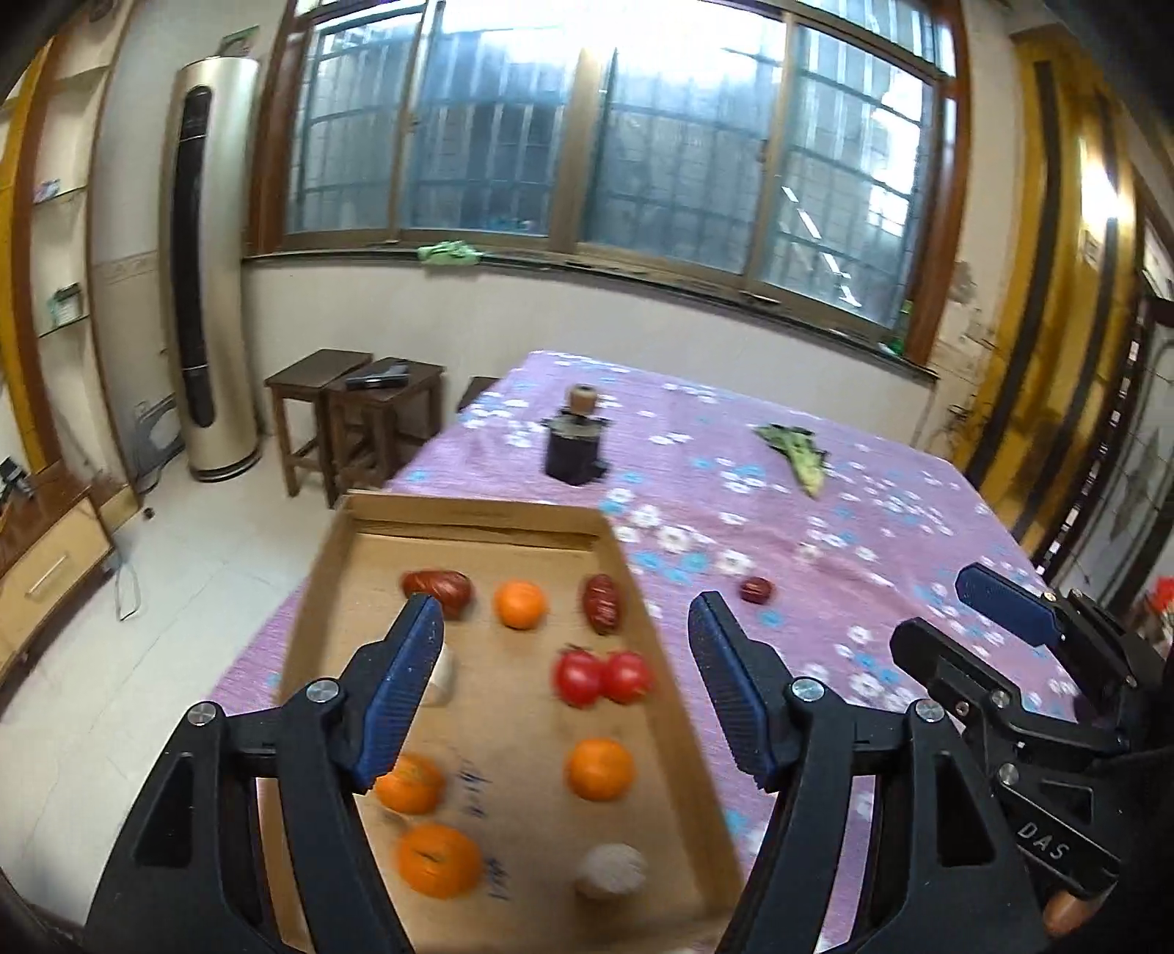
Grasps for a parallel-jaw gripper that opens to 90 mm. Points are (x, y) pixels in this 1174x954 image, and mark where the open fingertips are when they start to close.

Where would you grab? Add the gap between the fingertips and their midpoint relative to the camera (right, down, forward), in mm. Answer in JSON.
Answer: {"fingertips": [[721, 576], [790, 607]], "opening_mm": 66, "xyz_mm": [157, 90, 339]}

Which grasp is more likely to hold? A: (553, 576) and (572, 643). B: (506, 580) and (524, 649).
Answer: B

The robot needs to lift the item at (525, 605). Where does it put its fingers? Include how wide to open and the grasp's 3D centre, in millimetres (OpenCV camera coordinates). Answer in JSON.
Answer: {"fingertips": [[518, 650], [528, 578]], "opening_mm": 64, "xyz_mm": [-27, 86, 289]}

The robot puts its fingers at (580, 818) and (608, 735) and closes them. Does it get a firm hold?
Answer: Yes

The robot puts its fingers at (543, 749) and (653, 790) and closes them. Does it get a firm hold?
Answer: Yes

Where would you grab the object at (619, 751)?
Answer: [[550, 749], [642, 800]]

